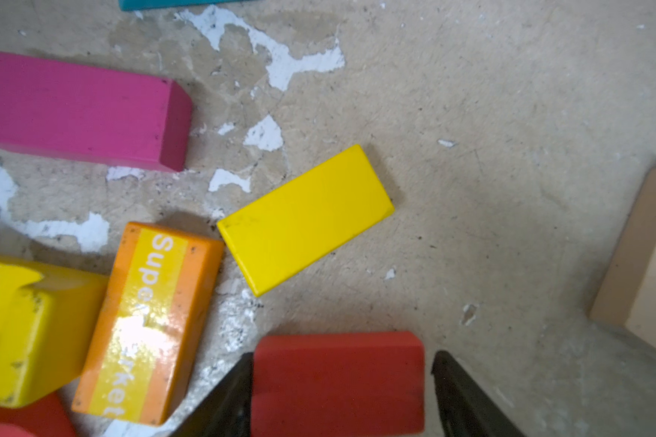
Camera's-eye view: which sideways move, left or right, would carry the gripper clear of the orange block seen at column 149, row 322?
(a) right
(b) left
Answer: (a) right
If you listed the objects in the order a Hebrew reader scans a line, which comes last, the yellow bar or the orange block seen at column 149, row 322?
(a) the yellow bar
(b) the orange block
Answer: (b) the orange block
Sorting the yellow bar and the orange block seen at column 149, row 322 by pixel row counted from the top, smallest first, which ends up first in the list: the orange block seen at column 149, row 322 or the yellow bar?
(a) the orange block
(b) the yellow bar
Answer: (b) the yellow bar
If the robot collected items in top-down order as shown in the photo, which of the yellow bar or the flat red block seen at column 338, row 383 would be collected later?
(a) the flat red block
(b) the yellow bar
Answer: (a) the flat red block
